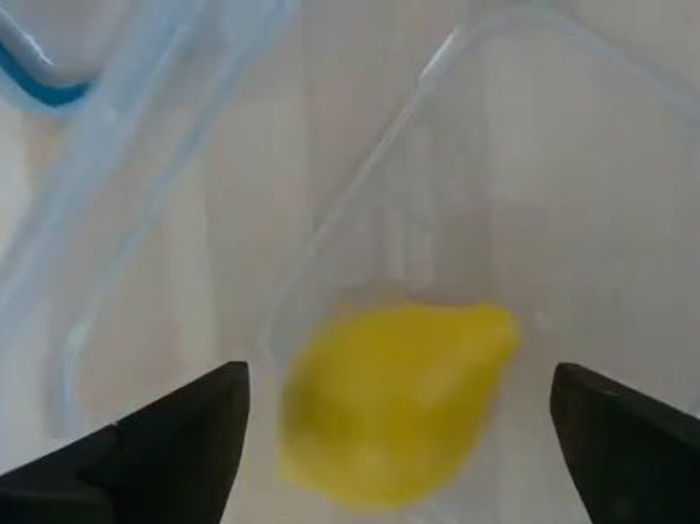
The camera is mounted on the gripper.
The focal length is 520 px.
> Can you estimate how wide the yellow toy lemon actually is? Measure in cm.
A gripper closing on the yellow toy lemon needs an opening of about 4.9cm.
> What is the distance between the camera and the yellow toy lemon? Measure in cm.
In camera coordinates, the yellow toy lemon has a depth of 12.2cm.
